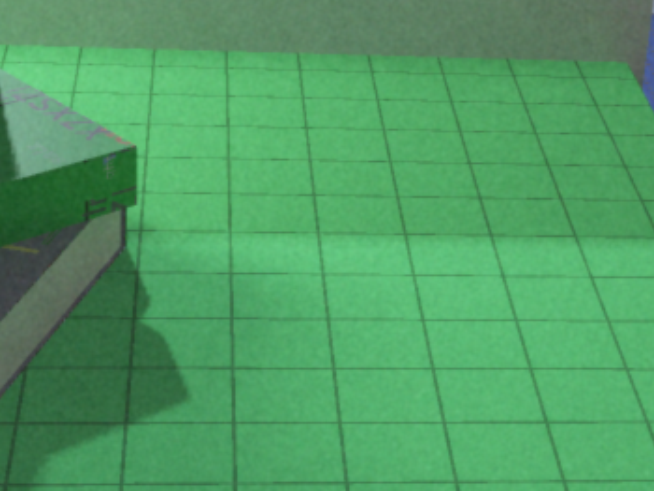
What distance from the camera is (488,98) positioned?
1.049 m

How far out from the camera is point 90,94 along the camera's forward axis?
1.026m

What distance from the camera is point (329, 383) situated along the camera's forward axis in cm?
76.8

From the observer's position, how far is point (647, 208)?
3.049ft

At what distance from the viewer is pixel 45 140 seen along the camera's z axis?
2.681 ft

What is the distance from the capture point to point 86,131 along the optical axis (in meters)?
0.828
